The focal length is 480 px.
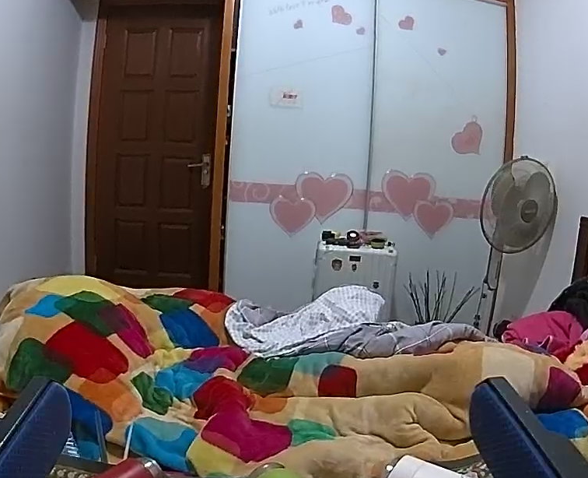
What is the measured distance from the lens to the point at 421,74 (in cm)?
228.4

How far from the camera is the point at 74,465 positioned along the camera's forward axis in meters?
0.643

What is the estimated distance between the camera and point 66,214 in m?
2.757

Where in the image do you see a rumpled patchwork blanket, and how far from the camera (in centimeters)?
(270,383), 98.0 centimeters

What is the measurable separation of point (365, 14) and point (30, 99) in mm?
1761

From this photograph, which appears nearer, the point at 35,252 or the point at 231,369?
the point at 231,369

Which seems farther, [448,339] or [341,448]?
[448,339]

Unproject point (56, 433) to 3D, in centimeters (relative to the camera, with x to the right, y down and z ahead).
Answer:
(-5.7, 4.7, 9.9)

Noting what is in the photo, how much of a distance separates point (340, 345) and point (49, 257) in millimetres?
2108

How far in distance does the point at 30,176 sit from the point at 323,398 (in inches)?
79.91

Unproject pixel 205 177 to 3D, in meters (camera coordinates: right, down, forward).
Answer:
(-0.537, -0.374, 2.878)

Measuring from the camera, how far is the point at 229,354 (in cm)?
105.8

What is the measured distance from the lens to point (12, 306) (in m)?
1.038

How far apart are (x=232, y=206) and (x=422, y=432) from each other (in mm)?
1709

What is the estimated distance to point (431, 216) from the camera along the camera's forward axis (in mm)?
2389

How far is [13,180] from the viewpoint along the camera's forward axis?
2.010m

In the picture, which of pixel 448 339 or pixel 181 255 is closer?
pixel 448 339

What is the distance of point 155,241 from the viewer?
2918 mm
